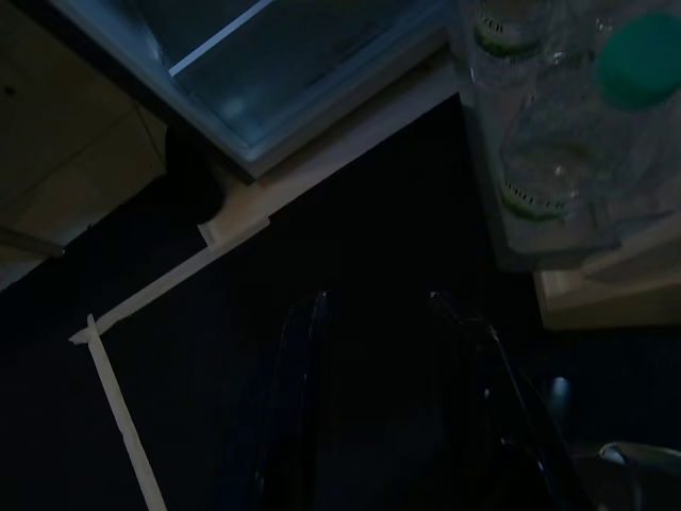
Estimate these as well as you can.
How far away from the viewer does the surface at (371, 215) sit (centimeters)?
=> 55.1 cm
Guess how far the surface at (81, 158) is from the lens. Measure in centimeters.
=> 68.7 cm
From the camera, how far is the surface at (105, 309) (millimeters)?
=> 612 mm
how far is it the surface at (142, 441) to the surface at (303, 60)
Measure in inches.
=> 20.2 in
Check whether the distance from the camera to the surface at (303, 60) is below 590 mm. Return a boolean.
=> true
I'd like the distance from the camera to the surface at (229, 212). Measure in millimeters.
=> 595 mm
